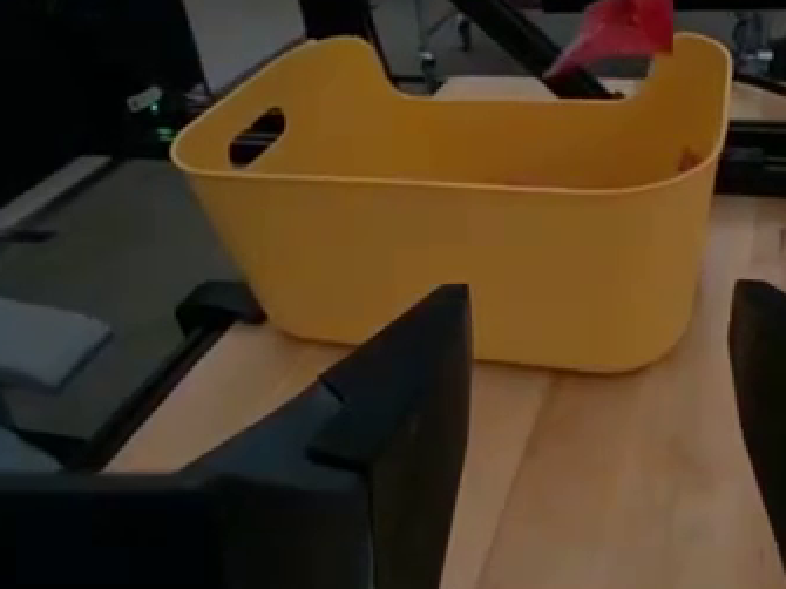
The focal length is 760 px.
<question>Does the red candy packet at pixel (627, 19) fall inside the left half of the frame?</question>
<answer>No</answer>
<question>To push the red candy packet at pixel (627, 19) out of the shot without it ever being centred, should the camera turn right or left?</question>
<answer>Left</answer>
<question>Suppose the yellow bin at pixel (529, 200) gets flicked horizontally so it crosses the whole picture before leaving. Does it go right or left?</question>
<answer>Left</answer>
